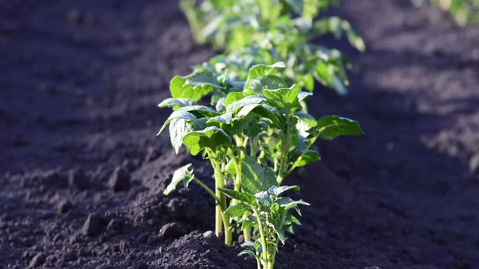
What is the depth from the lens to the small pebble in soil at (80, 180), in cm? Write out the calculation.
Edge pixels: (68, 181), (90, 181)
Real span across the line of sight ≈ 12.4 cm
Apparent span = 90 - 68 = 22 px
Focal length ≈ 720 px
Depth = focal length * real span / apparent span = 720 * 12.4 / 22 = 405.8 cm
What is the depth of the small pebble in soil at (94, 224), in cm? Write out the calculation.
Edge pixels: (100, 214), (86, 236)
Real span across the line of sight ≈ 12.3 cm
Apparent span = sqrt((100 - 86)^2 + (236 - 214)^2) = 26 px
Depth = focal length * real span / apparent span = 720 * 12.3 / 26 = 340.6 cm
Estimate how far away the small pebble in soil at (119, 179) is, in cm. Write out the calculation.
Edge pixels: (119, 167), (119, 191)
Real span across the line of sight ≈ 13.9 cm
Apparent span = 191 - 167 = 24 px
Depth = focal length * real span / apparent span = 720 * 13.9 / 24 = 417.0 cm
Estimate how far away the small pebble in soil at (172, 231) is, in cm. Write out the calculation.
Edge pixels: (158, 234), (186, 229)
Real span across the line of sight ≈ 13.1 cm
Apparent span = sqrt((186 - 158)^2 + (234 - 229)^2) = 28 px
Depth = focal length * real span / apparent span = 720 * 13.1 / 28 = 336.9 cm
